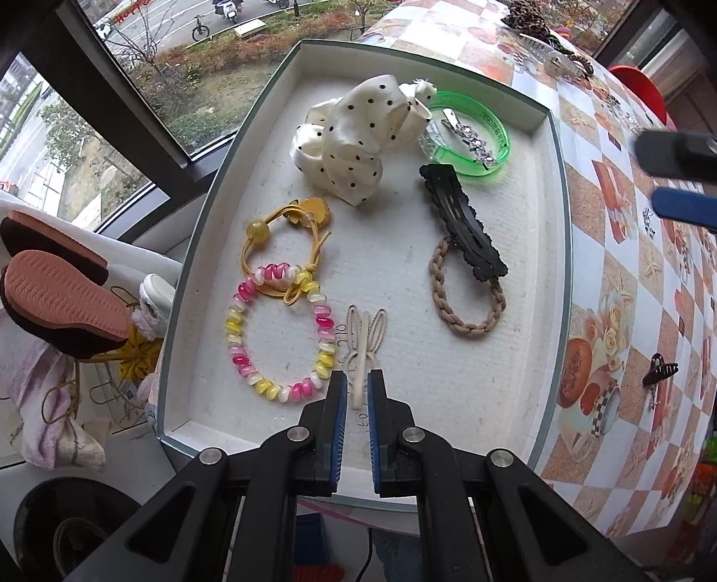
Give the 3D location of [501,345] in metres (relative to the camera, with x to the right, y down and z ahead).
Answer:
(0.090, 0.033, 0.159)

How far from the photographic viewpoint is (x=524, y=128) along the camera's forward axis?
0.625ft

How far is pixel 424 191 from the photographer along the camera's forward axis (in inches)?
6.76

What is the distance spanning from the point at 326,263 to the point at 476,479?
0.131 meters

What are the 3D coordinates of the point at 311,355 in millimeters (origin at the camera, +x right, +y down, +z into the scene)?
(-26, 36, 152)

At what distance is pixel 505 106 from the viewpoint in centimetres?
17.7

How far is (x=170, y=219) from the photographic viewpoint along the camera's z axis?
2.056 feet

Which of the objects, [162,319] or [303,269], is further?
[162,319]

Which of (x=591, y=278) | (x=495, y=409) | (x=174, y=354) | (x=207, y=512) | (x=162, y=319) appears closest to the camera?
(x=207, y=512)

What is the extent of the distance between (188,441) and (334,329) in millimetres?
107

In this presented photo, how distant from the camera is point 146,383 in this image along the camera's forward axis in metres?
0.457

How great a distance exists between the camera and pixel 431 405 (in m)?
0.151

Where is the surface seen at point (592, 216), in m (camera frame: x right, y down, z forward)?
(0.211, -0.072, 0.185)

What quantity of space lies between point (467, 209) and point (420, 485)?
15.4 centimetres

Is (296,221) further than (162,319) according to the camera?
No

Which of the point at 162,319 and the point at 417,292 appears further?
the point at 162,319

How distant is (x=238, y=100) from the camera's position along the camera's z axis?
1263mm

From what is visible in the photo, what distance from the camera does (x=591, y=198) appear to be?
0.620 feet

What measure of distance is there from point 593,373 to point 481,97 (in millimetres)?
241

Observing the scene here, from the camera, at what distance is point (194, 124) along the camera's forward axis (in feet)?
4.036

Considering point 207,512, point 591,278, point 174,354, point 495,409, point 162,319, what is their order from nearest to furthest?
point 207,512
point 174,354
point 495,409
point 591,278
point 162,319

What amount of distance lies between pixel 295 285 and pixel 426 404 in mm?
100

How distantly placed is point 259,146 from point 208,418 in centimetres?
18.0
